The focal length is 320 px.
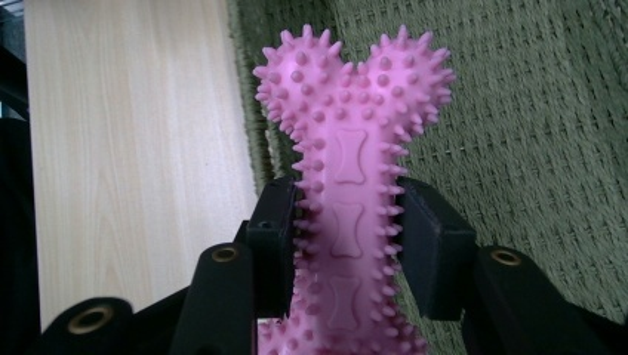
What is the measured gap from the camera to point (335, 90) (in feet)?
0.27

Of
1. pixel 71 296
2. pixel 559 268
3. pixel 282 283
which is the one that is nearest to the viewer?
pixel 282 283

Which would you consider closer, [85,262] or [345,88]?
[345,88]

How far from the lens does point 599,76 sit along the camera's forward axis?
23.9 cm

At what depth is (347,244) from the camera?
0.255ft

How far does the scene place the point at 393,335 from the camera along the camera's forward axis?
0.07 metres

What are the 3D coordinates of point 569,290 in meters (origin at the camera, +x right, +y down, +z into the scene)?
(0.178, 0.079, 0.222)

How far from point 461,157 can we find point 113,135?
30.3 cm

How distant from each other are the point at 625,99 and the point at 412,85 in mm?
258

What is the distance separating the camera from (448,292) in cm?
7.0

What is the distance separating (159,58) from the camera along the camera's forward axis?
30.1 cm

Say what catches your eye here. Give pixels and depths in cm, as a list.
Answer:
- bone (350, 184): 7.9 cm

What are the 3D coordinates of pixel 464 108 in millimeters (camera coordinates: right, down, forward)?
(118, -54, 250)

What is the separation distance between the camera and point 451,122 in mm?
250

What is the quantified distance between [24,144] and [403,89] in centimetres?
49.4

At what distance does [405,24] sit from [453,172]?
0.13 metres

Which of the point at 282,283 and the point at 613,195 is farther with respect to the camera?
the point at 613,195

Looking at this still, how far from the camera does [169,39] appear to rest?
30.3cm
